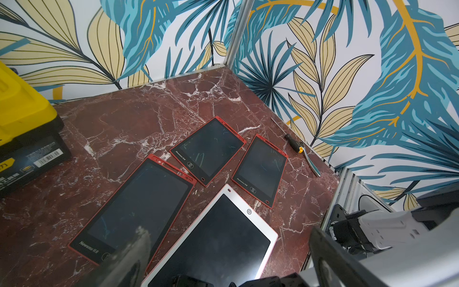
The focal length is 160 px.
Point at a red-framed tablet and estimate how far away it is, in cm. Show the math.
Location: (209, 147)
Edge pixels: (192, 133), (226, 164)
Span in the image = √((226 - 192)² + (164 - 133)²) = 46 px
Actual span ≈ 14.3 cm
Distance = focal length · actual span / span in the image = 160 · 14.3 / 46 = 49.7 cm
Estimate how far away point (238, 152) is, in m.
0.540
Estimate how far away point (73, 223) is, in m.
0.308
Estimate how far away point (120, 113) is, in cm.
47.0
